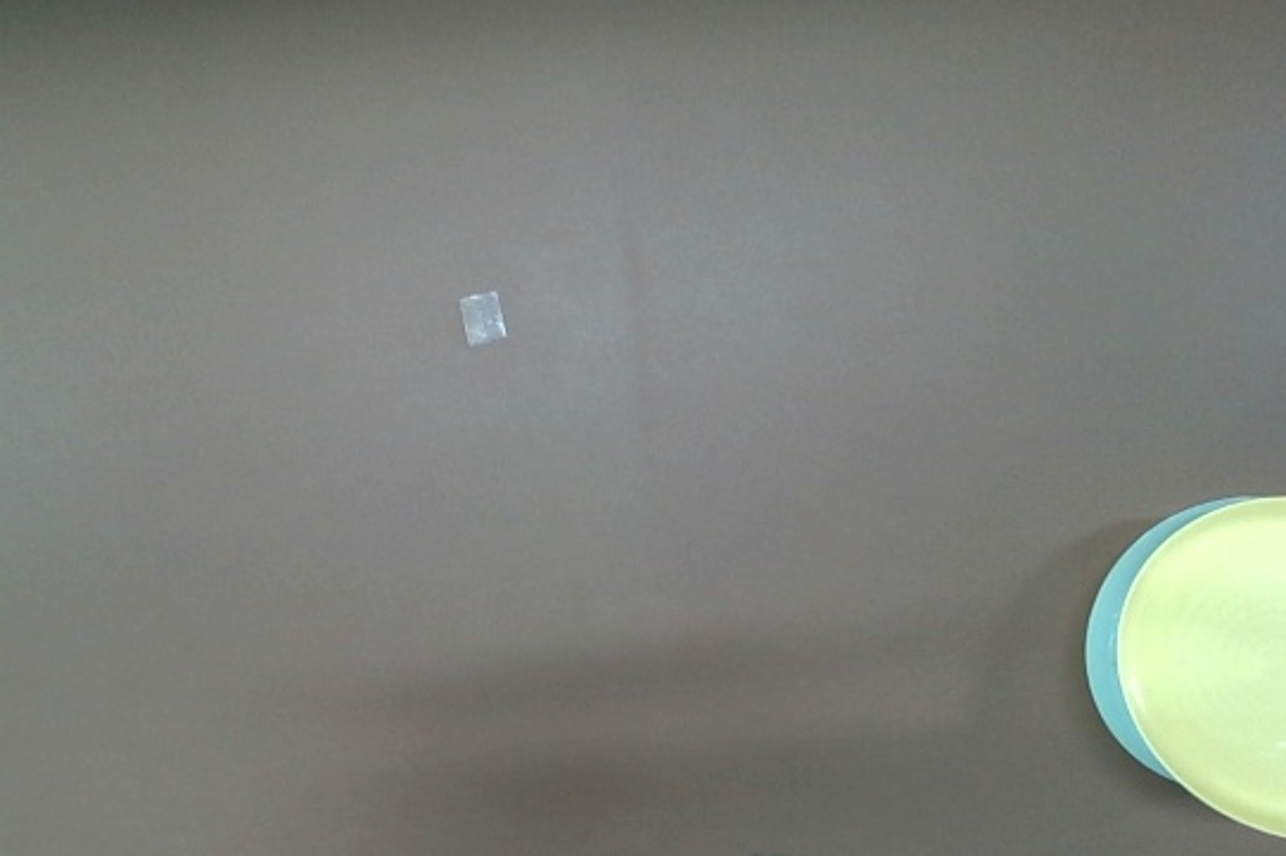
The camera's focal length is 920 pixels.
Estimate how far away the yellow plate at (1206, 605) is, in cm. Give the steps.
Real size ≈ 16.8 cm
Edge pixels: (1202, 518), (1202, 800)
Apparent size = 800 − 518 = 282 px
Distance = focal length × real size ÷ apparent size = 920 × 16.8 ÷ 282 = 54.8 cm
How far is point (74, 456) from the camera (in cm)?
59.1
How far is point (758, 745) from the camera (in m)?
0.574
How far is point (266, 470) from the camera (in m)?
0.582
